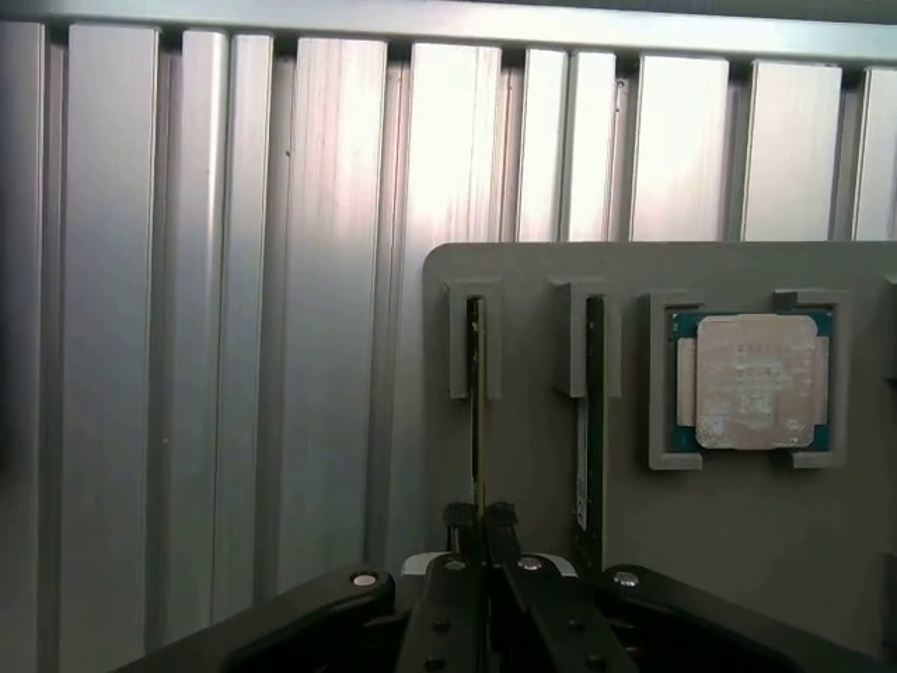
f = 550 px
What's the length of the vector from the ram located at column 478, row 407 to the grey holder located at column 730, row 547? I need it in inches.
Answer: They're about 4.2 in apart.
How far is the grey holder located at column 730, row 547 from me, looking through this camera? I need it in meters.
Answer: Somewhere near 0.190 m.
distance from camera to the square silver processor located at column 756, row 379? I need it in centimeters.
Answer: The camera is 17.5 cm from the square silver processor located at column 756, row 379.
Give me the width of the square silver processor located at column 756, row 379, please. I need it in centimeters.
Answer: About 4.3 cm.
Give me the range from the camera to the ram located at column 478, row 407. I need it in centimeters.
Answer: Depth: 16.4 cm.
